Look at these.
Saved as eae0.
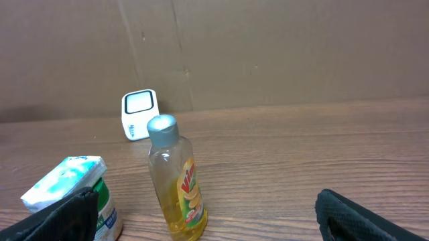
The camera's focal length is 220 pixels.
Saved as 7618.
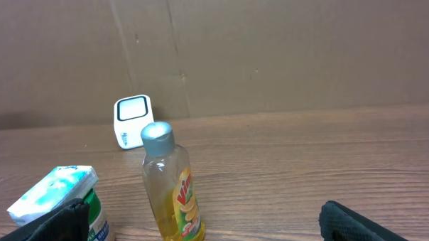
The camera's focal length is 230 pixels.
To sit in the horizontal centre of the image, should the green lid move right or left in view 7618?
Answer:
right
